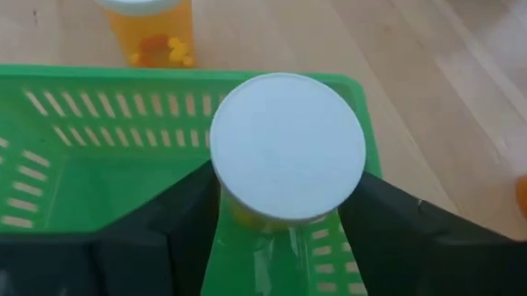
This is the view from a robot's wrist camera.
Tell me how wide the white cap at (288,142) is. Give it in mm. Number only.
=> 43
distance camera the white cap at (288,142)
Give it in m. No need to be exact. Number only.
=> 0.08
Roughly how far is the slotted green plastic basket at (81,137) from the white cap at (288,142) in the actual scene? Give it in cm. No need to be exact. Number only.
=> 11
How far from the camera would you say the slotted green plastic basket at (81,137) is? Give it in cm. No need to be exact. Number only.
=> 14
